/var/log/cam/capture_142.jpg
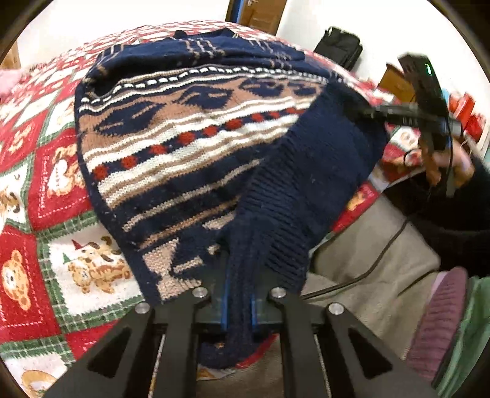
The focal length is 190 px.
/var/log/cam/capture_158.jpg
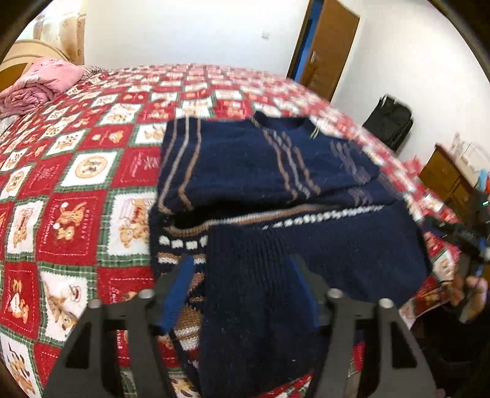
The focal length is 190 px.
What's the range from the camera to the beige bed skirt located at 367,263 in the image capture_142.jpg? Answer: ~0.166 m.
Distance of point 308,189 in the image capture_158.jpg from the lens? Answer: ~0.209 m.
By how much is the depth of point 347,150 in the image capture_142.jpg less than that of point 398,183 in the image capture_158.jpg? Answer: 0.186 m.
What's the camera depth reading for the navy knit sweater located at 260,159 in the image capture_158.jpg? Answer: ~0.228 m.
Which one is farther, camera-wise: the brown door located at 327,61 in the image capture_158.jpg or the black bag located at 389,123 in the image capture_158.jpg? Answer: The brown door.
